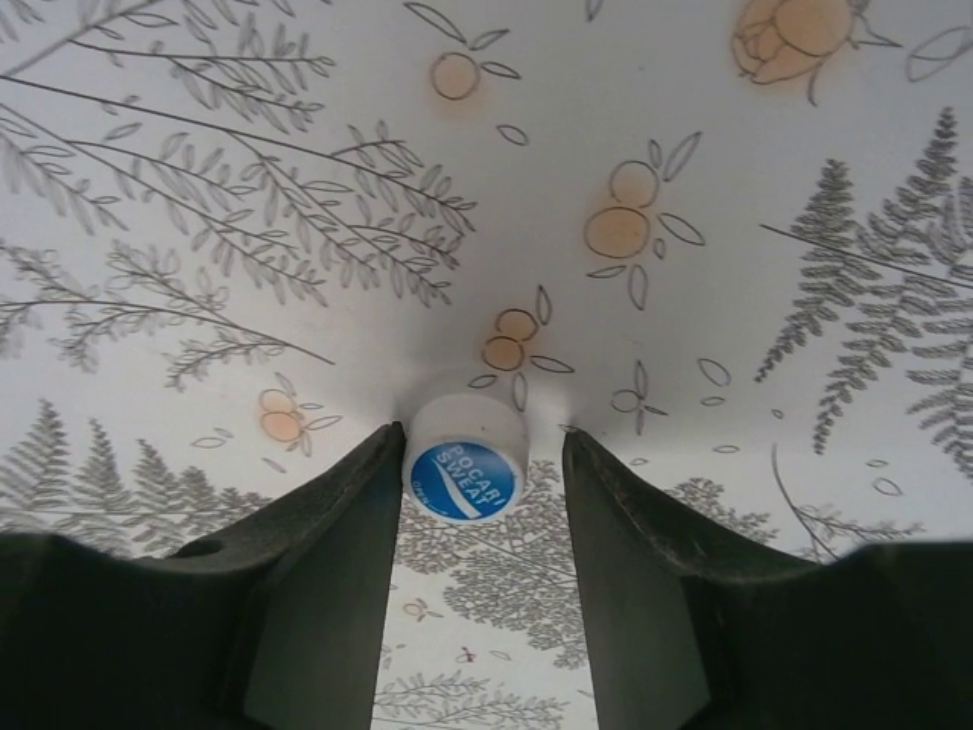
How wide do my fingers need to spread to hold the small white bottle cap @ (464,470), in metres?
0.028 metres

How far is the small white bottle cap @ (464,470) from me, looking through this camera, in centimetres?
13.5 centimetres

